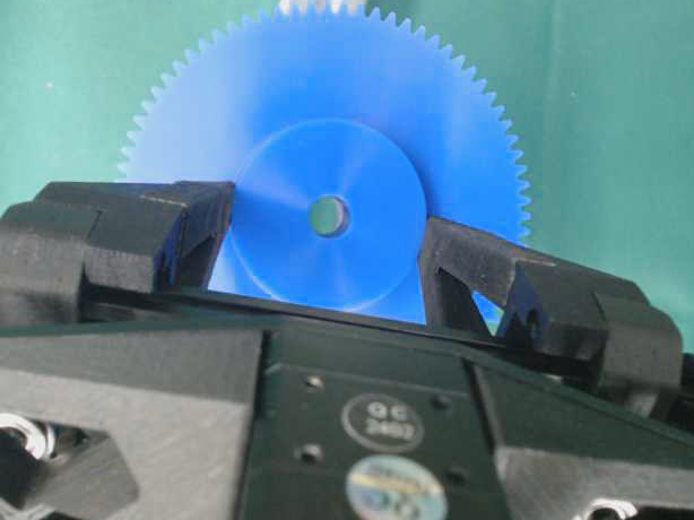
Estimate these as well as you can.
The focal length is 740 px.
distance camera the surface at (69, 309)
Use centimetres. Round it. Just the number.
11

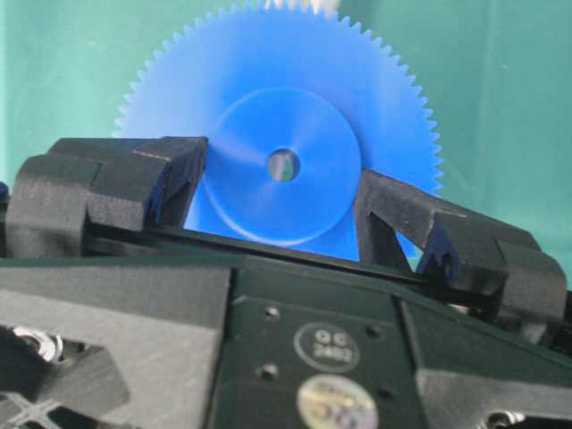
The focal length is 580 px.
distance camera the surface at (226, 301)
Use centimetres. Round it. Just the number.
9

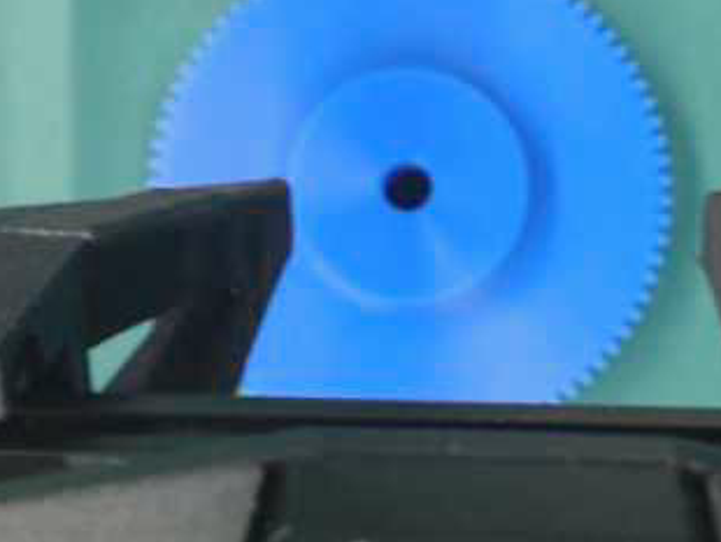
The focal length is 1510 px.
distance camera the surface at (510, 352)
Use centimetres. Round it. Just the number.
35

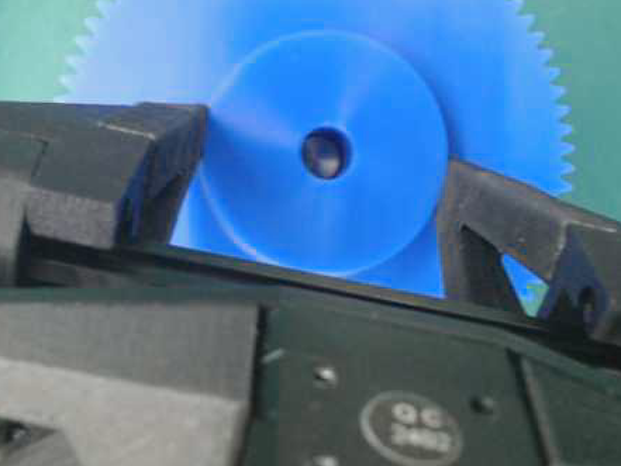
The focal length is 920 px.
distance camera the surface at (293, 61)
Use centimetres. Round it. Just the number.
18

